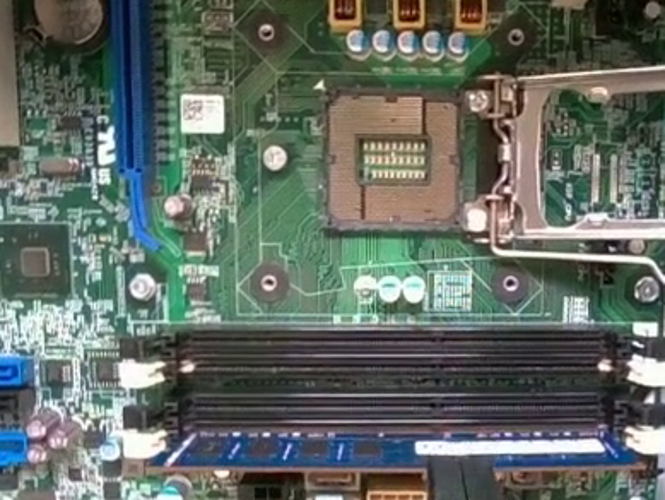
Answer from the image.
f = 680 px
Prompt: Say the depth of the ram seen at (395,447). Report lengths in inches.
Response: 7.7

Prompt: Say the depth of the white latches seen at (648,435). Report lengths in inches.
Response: 7.3

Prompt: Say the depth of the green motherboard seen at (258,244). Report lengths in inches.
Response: 8.4

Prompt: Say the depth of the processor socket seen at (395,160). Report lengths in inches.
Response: 8.1

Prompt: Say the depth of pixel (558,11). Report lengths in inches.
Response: 7.9

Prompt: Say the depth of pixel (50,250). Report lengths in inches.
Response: 8.6

